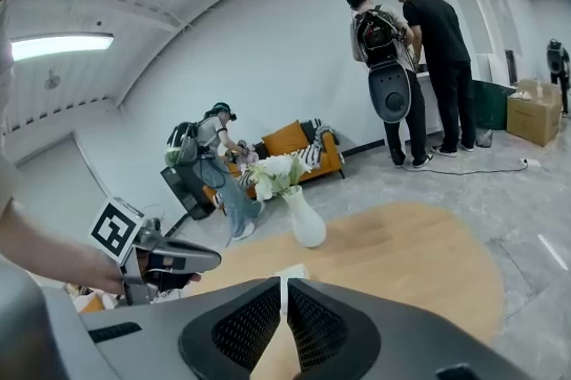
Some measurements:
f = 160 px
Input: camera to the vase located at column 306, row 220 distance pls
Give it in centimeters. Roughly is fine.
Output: about 45 cm
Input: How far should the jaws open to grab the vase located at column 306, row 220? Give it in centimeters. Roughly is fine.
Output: about 8 cm
